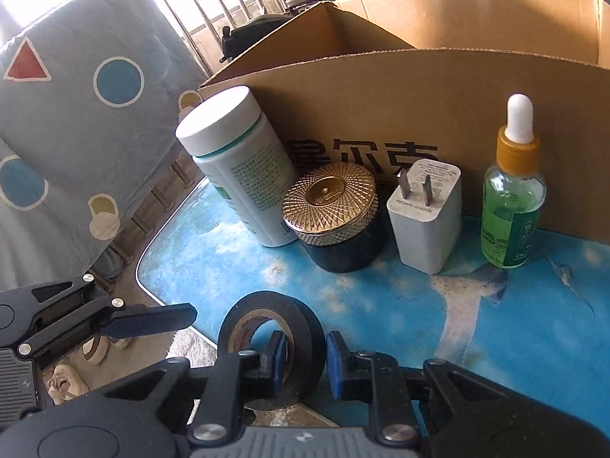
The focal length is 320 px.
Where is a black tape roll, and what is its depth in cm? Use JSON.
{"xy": [257, 307], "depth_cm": 15.3}
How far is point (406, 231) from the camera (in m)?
0.160
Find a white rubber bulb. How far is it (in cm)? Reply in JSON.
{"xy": [520, 109], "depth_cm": 9.3}
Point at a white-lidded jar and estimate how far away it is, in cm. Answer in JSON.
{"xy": [229, 138], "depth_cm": 16.4}
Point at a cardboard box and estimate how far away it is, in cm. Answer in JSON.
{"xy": [341, 88], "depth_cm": 15.2}
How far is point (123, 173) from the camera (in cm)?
109.7
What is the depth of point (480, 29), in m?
0.225
